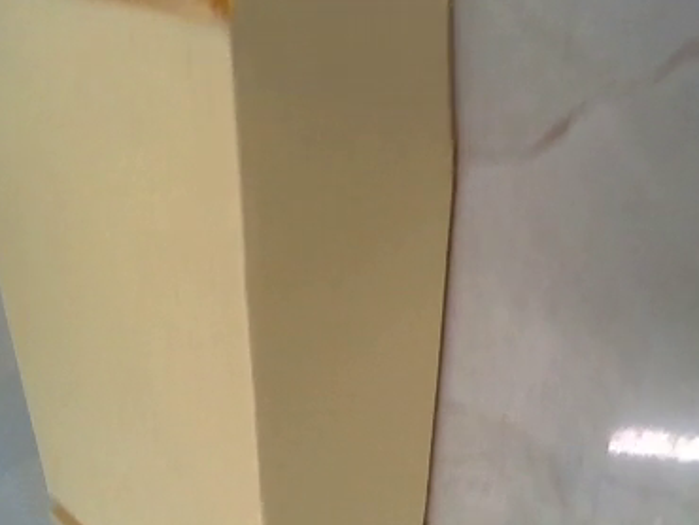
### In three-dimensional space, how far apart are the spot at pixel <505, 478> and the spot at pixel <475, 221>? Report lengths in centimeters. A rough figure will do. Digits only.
5

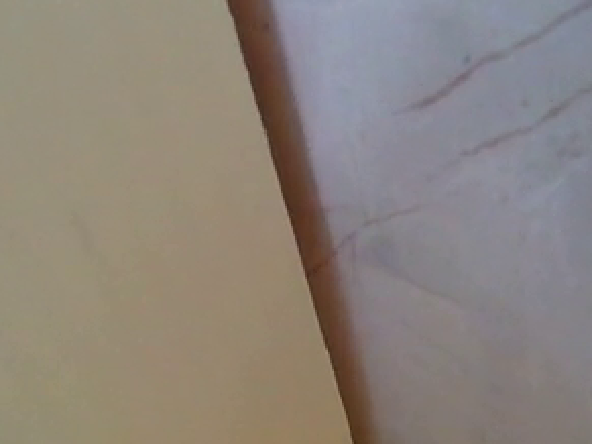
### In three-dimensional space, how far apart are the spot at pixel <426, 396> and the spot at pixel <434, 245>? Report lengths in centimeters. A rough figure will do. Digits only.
2

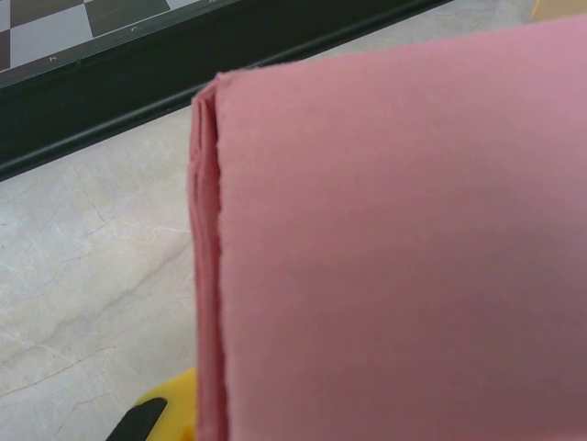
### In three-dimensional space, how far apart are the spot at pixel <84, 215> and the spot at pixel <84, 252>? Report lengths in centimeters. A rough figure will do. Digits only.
2

